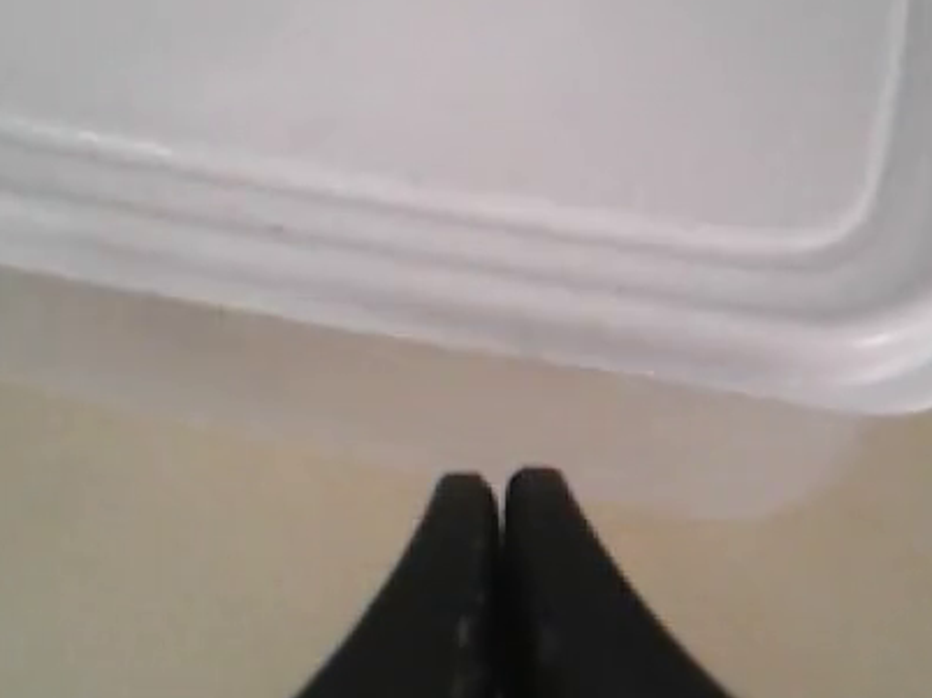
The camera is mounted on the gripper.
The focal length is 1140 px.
> Identify whether the end effector should move up or down in the wrist image to point at the container @ (388, 17). Tell me briefly.
Move the hand up.
> Relative to the TCP, is the container @ (388, 17) off to the right? (yes/no)
no
> Question for the scene: gripper goes 22 mm ahead in its facing direction — is the container @ (388, 17) still beyond it? (yes/no)
yes
